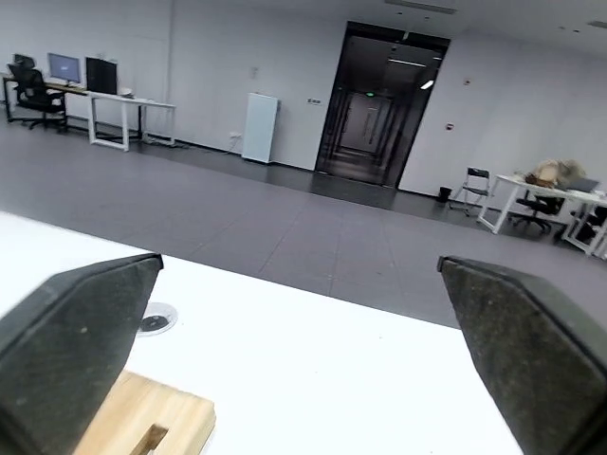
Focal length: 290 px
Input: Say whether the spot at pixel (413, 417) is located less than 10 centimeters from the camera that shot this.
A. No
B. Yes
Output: A
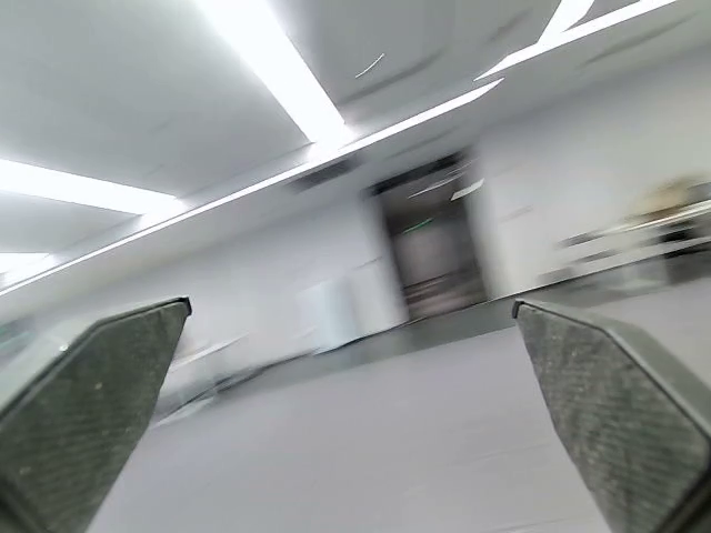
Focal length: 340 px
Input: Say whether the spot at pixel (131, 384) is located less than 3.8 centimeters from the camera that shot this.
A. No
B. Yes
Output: A
